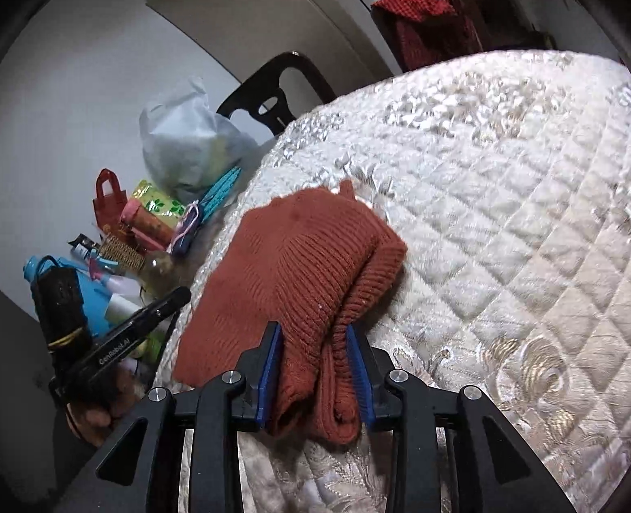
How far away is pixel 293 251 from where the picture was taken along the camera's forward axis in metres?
0.167

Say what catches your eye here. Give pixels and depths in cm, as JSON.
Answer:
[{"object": "bunched rust sweater", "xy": [297, 258], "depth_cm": 15.9}]

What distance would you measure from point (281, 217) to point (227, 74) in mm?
1137

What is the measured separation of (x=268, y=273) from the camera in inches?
6.81

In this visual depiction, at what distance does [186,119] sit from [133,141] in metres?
0.256

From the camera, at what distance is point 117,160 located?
1.960ft

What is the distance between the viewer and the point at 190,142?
0.607m

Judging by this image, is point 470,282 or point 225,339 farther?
point 225,339

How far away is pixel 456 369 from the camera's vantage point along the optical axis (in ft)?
0.333

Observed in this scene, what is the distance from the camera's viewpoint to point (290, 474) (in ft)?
0.372

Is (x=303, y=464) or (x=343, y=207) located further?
(x=343, y=207)

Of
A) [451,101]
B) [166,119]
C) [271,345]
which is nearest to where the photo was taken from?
[271,345]

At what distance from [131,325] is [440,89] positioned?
42.8cm

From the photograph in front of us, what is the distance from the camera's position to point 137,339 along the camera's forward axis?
0.486 feet

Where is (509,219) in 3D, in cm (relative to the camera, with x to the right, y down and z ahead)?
(12.3, -2.5, 12.2)

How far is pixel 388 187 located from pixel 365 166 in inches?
2.10

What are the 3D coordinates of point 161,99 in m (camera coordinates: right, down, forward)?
(-0.454, -0.475, 0.528)

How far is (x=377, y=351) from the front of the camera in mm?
94
